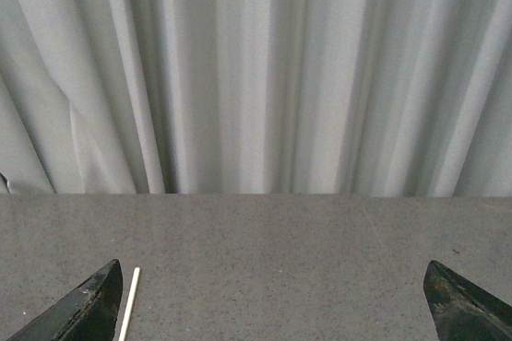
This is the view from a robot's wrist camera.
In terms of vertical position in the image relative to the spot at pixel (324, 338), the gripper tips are further up.
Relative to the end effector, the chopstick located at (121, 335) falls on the left.
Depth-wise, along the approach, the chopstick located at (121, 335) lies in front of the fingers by 0.197 meters.
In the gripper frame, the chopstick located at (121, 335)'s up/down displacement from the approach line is 0.281 meters down.
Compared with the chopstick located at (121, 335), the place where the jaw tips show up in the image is higher.
